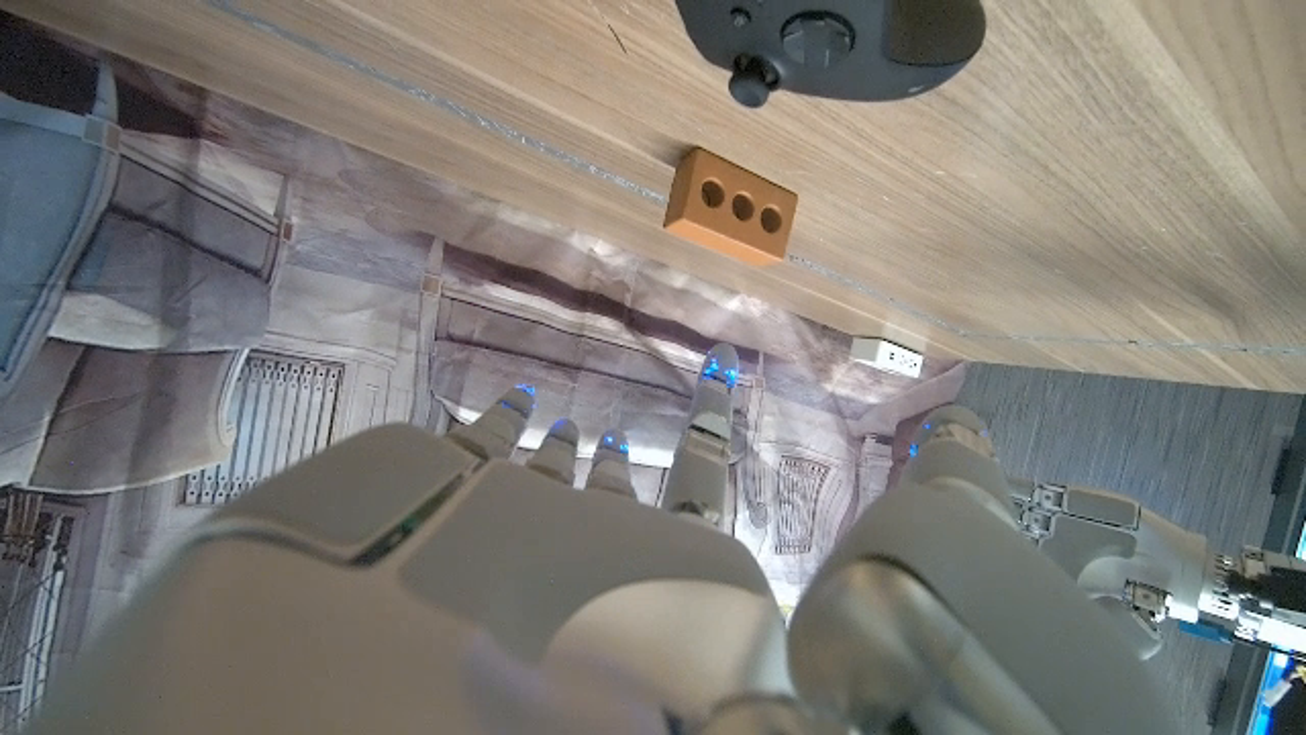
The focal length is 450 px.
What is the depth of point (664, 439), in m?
0.74
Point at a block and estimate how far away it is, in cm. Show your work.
Pixel: (729, 201)
Edges: (671, 185), (791, 232)
Size in the image = √((791 - 671)² + (232 - 185)²) = 129 px
Actual size ≈ 10.6 cm
Depth = focal length · actual size / size in the image = 450 · 10.6 / 129 = 37.0 cm
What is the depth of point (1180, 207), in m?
0.26
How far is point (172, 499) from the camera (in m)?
0.54
